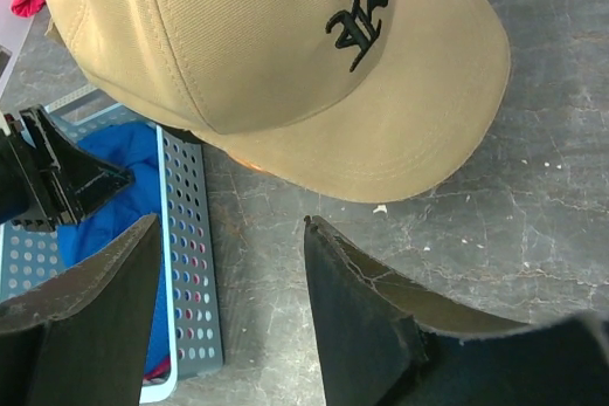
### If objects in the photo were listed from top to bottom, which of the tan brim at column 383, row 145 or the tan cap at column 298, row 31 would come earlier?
the tan cap

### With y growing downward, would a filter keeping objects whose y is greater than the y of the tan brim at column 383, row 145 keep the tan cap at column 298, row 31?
no

